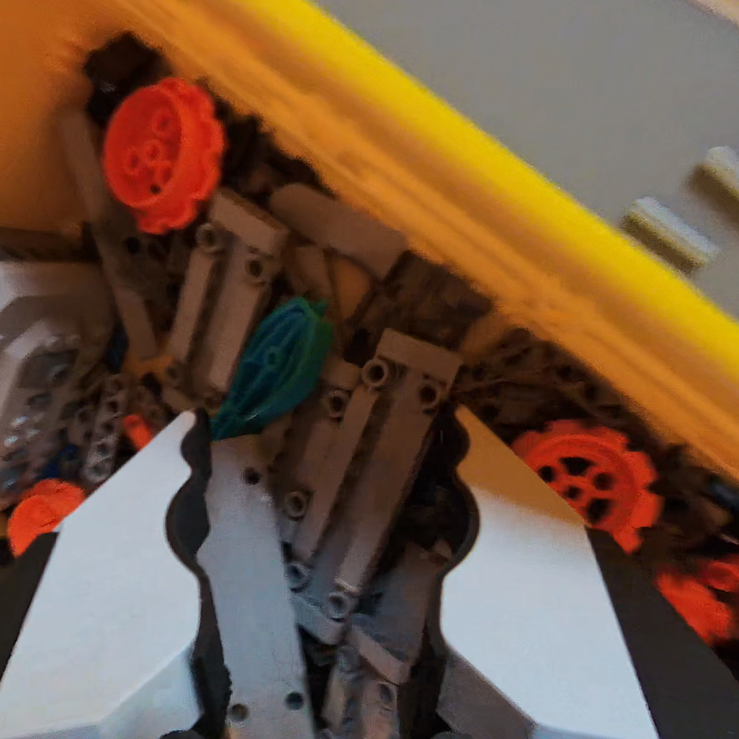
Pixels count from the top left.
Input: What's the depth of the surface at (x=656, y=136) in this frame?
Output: The camera sees the surface at (x=656, y=136) at a depth of 15.1 centimetres.
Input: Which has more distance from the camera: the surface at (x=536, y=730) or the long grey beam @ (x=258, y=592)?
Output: Given the long grey beam @ (x=258, y=592) and the surface at (x=536, y=730), the farther one from the lens is the long grey beam @ (x=258, y=592).
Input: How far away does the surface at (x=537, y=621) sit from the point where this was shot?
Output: The range from the camera to the surface at (x=537, y=621) is 7.2 centimetres.
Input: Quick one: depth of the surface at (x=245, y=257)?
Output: Looking through the camera, the surface at (x=245, y=257) is about 15.1 centimetres away.
